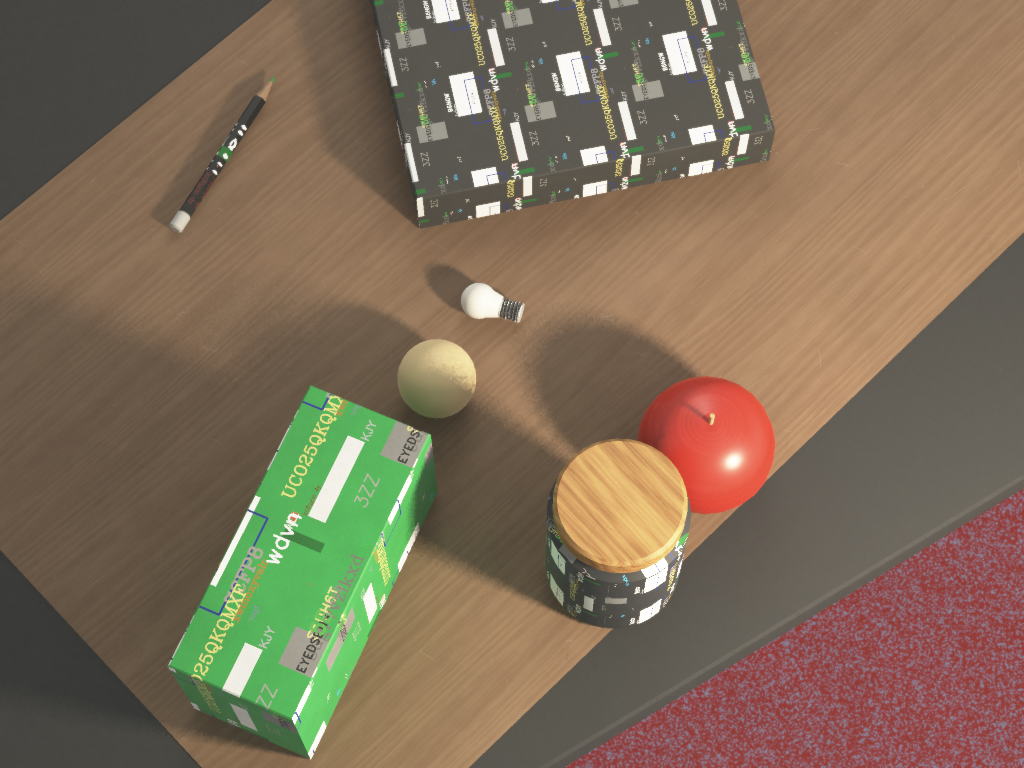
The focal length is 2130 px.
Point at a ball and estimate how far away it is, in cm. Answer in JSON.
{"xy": [436, 378], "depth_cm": 113.5}
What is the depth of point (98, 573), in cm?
113.9
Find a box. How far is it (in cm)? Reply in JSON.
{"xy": [307, 572], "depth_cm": 104.4}
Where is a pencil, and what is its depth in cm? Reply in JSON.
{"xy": [220, 159], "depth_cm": 122.2}
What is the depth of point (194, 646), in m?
1.031
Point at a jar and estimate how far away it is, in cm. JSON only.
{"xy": [616, 533], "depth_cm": 102.9}
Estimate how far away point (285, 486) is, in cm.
106.1
